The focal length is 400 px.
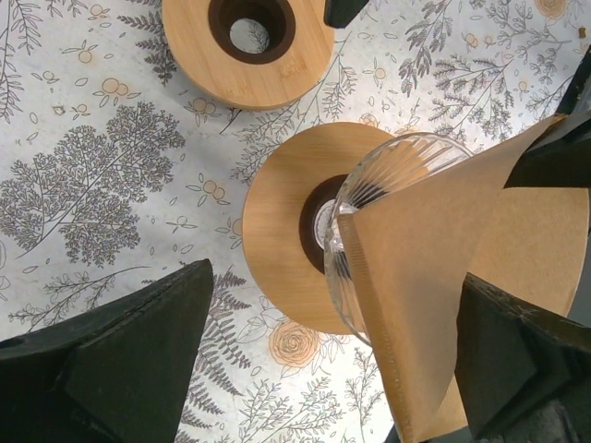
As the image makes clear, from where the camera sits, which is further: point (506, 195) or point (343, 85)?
point (343, 85)

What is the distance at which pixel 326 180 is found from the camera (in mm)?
221

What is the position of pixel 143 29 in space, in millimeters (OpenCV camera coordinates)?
(-108, -137, 293)

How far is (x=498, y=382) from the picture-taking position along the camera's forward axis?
0.308ft

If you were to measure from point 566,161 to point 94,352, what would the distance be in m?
0.12

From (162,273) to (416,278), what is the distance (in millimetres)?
212

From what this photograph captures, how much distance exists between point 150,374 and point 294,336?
21.8cm

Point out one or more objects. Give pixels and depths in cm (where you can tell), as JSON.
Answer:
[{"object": "dripper", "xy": [380, 176]}, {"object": "counter", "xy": [76, 185], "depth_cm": 28.3}, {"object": "filter", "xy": [436, 268], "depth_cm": 12.3}]

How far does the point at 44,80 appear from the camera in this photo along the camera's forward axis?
11.03 inches

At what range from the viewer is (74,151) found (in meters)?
0.28

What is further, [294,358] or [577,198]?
[294,358]

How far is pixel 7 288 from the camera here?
0.27 meters

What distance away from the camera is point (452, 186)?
0.13 meters

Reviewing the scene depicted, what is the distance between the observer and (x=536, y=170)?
0.11m

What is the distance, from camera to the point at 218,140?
302 millimetres

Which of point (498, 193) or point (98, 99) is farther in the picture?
point (98, 99)

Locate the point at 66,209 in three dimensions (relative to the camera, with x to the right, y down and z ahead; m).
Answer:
(-0.153, -0.008, 0.281)

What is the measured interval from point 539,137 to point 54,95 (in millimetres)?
295
